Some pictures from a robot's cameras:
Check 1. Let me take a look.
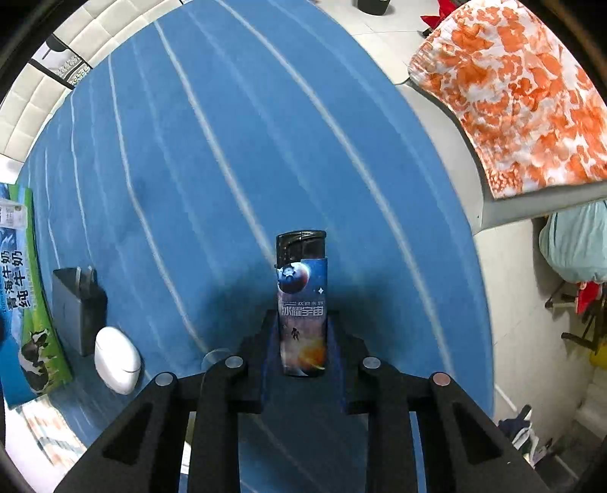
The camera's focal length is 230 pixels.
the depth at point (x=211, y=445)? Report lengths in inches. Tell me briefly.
Looks like 1.6 in.
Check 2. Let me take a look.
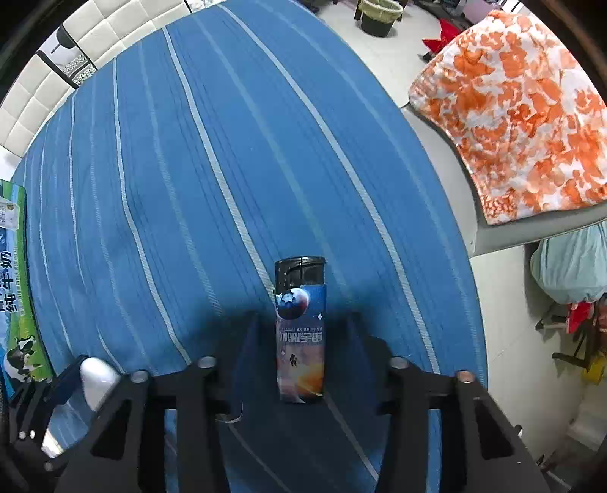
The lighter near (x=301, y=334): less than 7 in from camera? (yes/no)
yes
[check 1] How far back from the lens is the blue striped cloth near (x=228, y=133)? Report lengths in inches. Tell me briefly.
Close to 4.9 in.
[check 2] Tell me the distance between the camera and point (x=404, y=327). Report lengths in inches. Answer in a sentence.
It's about 4.8 in away.
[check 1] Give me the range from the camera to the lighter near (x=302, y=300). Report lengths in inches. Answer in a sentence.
I'd say 4.2 in.
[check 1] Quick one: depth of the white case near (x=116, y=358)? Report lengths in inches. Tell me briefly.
Around 4.7 in.
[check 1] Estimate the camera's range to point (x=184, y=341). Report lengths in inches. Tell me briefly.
Estimated at 5.2 in.
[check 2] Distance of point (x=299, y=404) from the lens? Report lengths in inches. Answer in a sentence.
I'd estimate 4.7 in.
